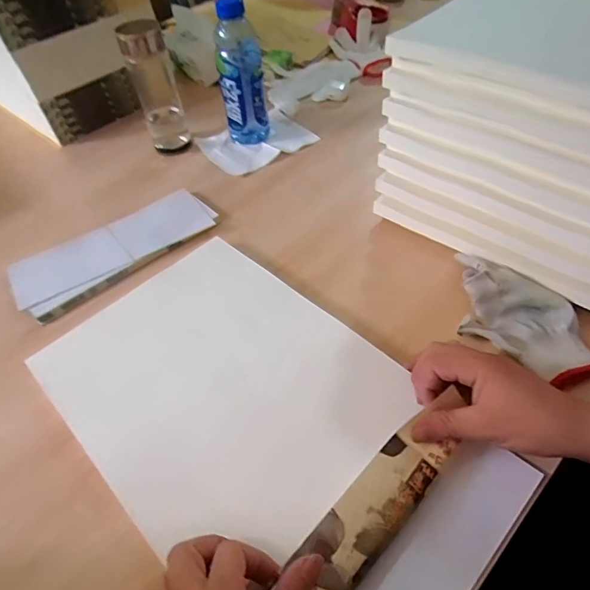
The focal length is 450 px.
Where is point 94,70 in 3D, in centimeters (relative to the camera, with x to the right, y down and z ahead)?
(-34.5, -38.7, 76.6)

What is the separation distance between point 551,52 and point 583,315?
1.072 ft

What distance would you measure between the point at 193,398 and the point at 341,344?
15.6cm

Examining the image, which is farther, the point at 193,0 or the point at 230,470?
the point at 193,0

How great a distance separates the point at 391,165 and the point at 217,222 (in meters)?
0.243

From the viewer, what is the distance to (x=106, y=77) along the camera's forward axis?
2.618ft

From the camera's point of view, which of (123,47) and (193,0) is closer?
(123,47)

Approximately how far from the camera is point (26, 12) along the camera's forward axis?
67.0cm

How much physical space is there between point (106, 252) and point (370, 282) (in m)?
0.343

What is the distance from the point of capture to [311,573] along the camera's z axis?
0.304 metres

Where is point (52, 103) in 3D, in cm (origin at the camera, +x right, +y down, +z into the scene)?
(-40.8, -32.2, 75.1)

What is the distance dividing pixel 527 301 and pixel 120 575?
18.01 inches

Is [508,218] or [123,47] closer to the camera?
[508,218]

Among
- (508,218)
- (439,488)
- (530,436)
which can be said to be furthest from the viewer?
(508,218)

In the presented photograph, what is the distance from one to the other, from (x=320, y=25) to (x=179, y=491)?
3.543 feet

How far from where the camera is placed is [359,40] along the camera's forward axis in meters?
0.946

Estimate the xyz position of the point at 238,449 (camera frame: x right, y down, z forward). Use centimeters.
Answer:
(-5.2, 14.2, 41.3)

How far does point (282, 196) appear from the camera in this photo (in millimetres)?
675

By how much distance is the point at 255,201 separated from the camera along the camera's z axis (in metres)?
0.664

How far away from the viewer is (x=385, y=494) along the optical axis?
34.9 cm

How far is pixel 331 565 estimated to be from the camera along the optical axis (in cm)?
31.9

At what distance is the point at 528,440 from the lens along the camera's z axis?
13.20 inches

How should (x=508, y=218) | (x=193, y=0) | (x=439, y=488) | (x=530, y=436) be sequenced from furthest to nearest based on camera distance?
1. (x=193, y=0)
2. (x=508, y=218)
3. (x=439, y=488)
4. (x=530, y=436)
